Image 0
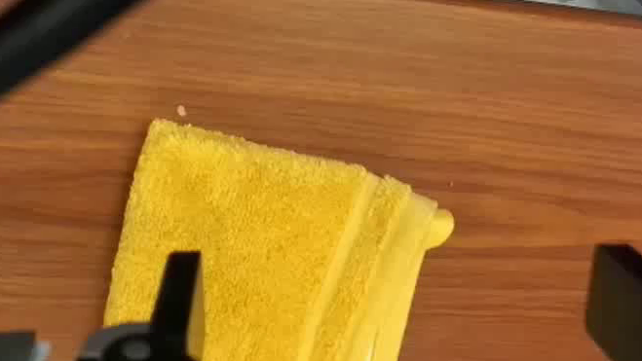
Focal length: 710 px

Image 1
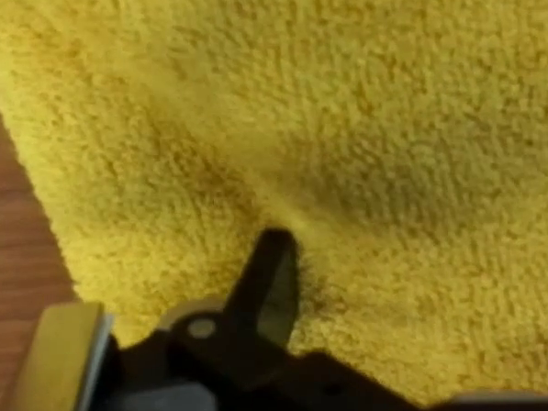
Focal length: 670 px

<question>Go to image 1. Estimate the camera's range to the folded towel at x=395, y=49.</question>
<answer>14.2 cm</answer>
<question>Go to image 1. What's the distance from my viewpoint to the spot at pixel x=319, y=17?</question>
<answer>14.2 cm</answer>
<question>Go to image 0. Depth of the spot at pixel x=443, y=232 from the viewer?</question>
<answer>40.2 cm</answer>
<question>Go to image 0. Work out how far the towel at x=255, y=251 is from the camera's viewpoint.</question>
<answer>40.1 cm</answer>
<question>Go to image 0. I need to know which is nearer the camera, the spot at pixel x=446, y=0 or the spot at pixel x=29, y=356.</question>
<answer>The spot at pixel x=29, y=356</answer>
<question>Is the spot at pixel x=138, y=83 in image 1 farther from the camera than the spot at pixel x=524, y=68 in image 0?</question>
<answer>No</answer>
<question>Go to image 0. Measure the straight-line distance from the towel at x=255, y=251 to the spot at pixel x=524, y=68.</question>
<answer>19.3 cm</answer>
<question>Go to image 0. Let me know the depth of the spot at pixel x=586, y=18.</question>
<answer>43.8 cm</answer>
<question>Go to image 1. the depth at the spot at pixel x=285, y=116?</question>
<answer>15.0 cm</answer>
